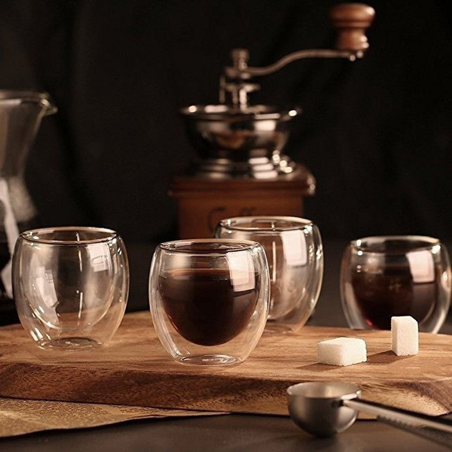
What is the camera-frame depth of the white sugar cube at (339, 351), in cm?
98.1
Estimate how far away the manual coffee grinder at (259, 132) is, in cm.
132.1
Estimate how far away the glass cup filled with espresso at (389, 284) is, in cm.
109.0
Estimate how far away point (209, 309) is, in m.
0.97
